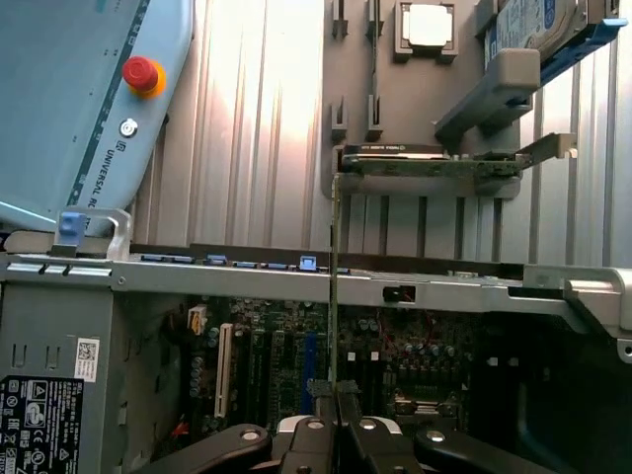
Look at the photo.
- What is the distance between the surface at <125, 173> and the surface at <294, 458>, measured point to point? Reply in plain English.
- Roughly 349mm.
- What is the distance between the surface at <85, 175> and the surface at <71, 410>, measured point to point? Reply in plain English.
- Roughly 226mm.
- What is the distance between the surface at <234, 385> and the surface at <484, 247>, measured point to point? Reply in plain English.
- Roughly 290mm.
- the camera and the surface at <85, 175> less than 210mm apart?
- no
